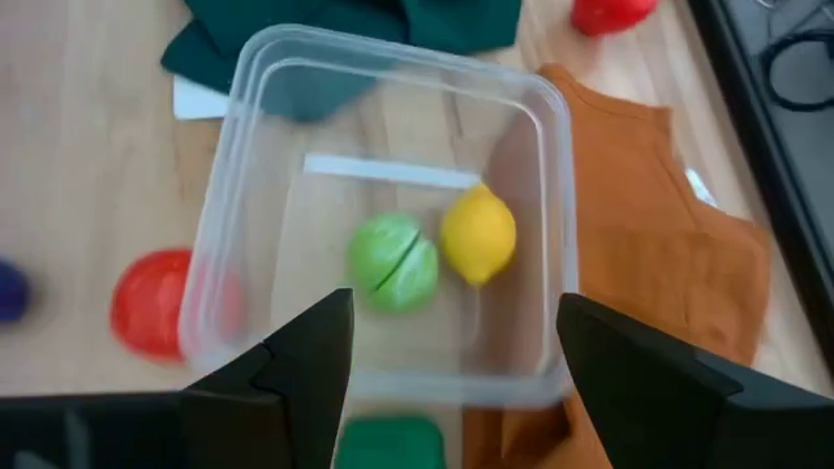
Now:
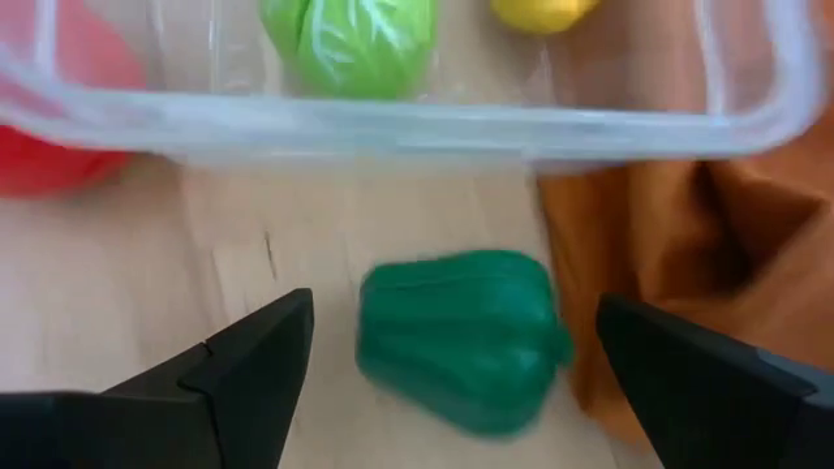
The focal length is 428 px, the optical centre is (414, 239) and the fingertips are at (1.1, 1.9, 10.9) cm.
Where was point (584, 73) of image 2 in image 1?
[497, 318]
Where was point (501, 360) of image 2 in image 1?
out of view
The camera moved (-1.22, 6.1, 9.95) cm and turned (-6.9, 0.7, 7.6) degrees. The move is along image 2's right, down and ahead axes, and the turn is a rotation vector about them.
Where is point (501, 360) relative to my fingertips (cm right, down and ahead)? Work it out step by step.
Same point in image 1: out of view, so can't triangulate
Depth by eye ≈ 9.7 cm
Right of the camera = (x − centre x) × depth ÷ focal length = (501 − 414) × 9.7 ÷ 428 = 2.0 cm
Down from the camera = (y − centre y) × depth ÷ focal length = (360 − 239) × 9.7 ÷ 428 = 2.7 cm
Offset = (right, down, depth) − fingertips = (2.0, 2.7, 9.7) − (1.1, 1.9, 10.9) = (0.9, 0.8, -1.2) cm
Between the fingers? yes
